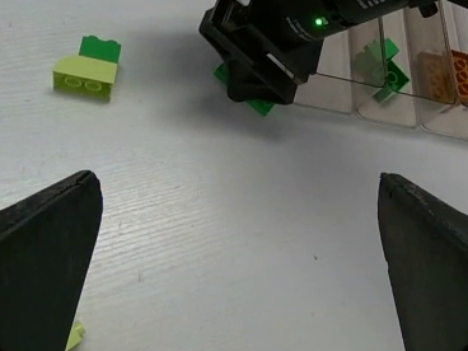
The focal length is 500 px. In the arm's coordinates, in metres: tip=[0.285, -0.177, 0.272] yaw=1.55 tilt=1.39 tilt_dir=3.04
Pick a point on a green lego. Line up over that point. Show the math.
Green lego: pixel (93, 47)
Going straight down, the gripper lands at: (119, 307)
Error right in the picture ≈ -0.051 m
Error up in the picture ≈ 0.195 m
Picture right, in the arm's axes = (cos(yaw), sin(yaw)) = (cos(1.55), sin(1.55)) = (0.021, 1.000)
Picture up, in the arm's axes = (-sin(yaw), cos(yaw)) = (-1.000, 0.021)
Move = error right * picture right + error up * picture up = -0.051 * (0.021, 1.000) + 0.195 * (-1.000, 0.021) = (-0.196, -0.047) m
New position = tip + move = (0.285, -0.177) + (-0.196, -0.047) = (0.089, -0.224) m
Distance to move = sqrt((-0.196)^2 + (-0.047)^2) = 0.202 m
Lined up already (within 0.02 m)? 0.202 >= 0.02, so no
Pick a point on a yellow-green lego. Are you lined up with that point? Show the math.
Yellow-green lego: pixel (82, 75)
Going straight down, the gripper lands at: (119, 307)
Error right in the picture ≈ -0.055 m
Error up in the picture ≈ 0.167 m
Picture right, in the arm's axes = (cos(yaw), sin(yaw)) = (cos(1.55), sin(1.55)) = (0.021, 1.000)
Picture up, in the arm's axes = (-sin(yaw), cos(yaw)) = (-1.000, 0.021)
Move = error right * picture right + error up * picture up = -0.055 * (0.021, 1.000) + 0.167 * (-1.000, 0.021) = (-0.168, -0.051) m
New position = tip + move = (0.285, -0.177) + (-0.168, -0.051) = (0.117, -0.228) m
Distance to move = sqrt((-0.168)^2 + (-0.051)^2) = 0.176 m
Lined up (within 0.02 m)? 0.176 >= 0.02, so no
